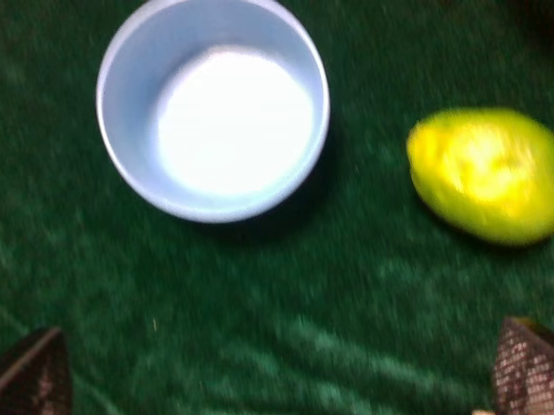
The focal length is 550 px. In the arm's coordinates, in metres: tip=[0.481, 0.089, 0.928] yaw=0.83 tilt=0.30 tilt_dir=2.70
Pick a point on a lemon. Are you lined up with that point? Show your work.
Lemon: pixel (483, 174)
Where the gripper would land: (298, 237)
Error right in the image ≈ 0.088 m
Error up in the image ≈ 0.037 m
Image right, in the arm's axes = (cos(yaw), sin(yaw)) = (cos(0.83), sin(0.83)) = (0.675, 0.738)
Image up, in the arm's axes = (-sin(yaw), cos(yaw)) = (-0.738, 0.675)
Move = error right * image right + error up * image up = 0.088 * (0.675, 0.738) + 0.037 * (-0.738, 0.675) = (0.032, 0.090) m
Goal = tip + move = (0.481, 0.089) + (0.032, 0.090) = (0.513, 0.179) m
Length of the move = sqrt(0.032^2 + 0.090^2) = 0.096 m
Lined up (within 0.02 m)? 0.096 >= 0.02, so no
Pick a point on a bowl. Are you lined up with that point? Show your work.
Bowl: pixel (212, 119)
Where the gripper would land: (298, 237)
Error right in the image ≈ -0.049 m
Error up in the image ≈ 0.069 m
Image right, in the arm's axes = (cos(yaw), sin(yaw)) = (cos(0.83), sin(0.83)) = (0.675, 0.738)
Image up, in the arm's axes = (-sin(yaw), cos(yaw)) = (-0.738, 0.675)
Move = error right * image right + error up * image up = -0.049 * (0.675, 0.738) + 0.069 * (-0.738, 0.675) = (-0.084, 0.010) m
Goal = tip + move = (0.481, 0.089) + (-0.084, 0.010) = (0.397, 0.099) m
Length of the move = sqrt((-0.084)^2 + 0.010^2) = 0.085 m
Lined up (within 0.02 m)? 0.085 >= 0.02, so no
